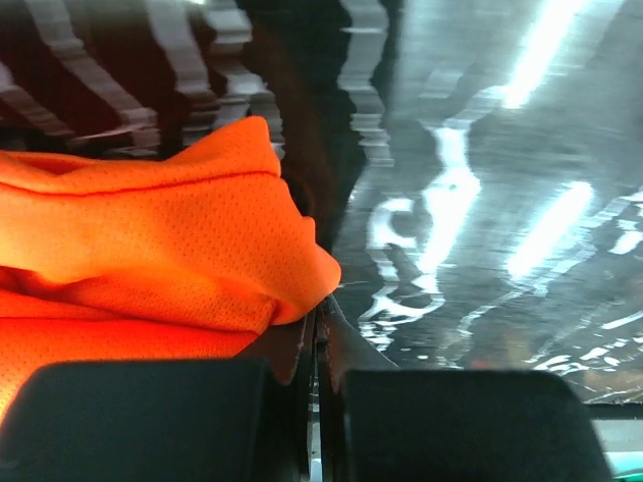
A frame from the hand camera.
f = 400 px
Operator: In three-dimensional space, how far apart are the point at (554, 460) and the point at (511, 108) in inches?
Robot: About 3.2 inches
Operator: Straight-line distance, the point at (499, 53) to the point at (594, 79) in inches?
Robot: About 0.9 inches
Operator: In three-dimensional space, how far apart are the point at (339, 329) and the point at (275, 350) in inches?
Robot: About 0.9 inches
